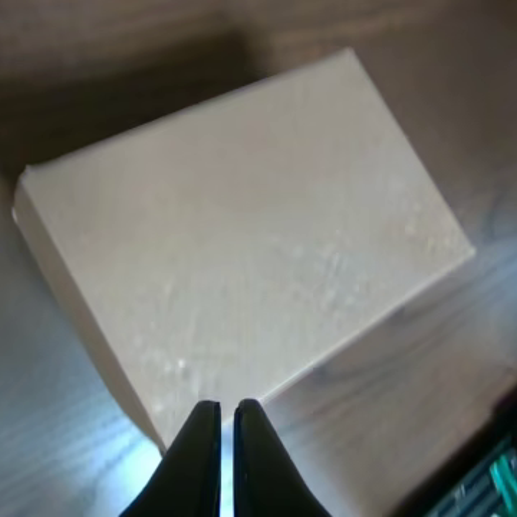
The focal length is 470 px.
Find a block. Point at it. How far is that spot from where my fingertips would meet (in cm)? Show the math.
Where the fingertips would meet: pixel (220, 425), depth ≈ 9.5 cm
Block: pixel (239, 230), depth ≈ 23.7 cm
Ahead = object depth − fingertip depth = 23.7 − 9.5 = 14.2 cm
Right of the fingertips ≈ 0.8 cm
Down from the fingertips ≈ -4.9 cm
Total distance = √(ahead² + right² + down²) = √(14.2² + 0.8² + (-4.9)²) = 15.0 cm
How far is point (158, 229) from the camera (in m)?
0.220
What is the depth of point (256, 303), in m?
0.240
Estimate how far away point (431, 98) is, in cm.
42.9
